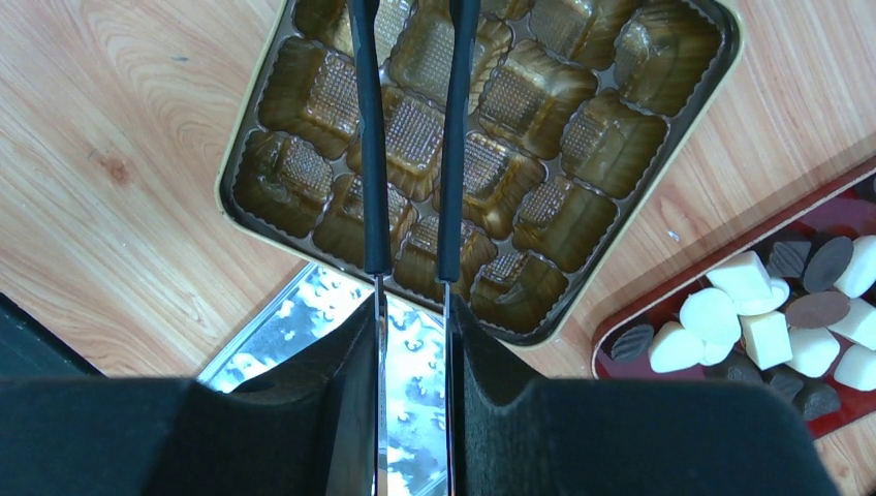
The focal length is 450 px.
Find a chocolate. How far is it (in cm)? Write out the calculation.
Location: (832, 250)
Opposite edges: (821, 290), (834, 235)
Apparent span = √((834 − 821)² + (290 − 235)²) = 57 px
Actual span ≈ 3.5 cm
Distance from the camera = focal length × actual span / apparent span = 450 × 3.5 / 57 = 27.6 cm
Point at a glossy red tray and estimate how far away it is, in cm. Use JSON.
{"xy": [832, 211], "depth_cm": 25.9}
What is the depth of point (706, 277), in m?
0.273
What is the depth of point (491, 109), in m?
0.241
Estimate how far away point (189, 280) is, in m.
0.274
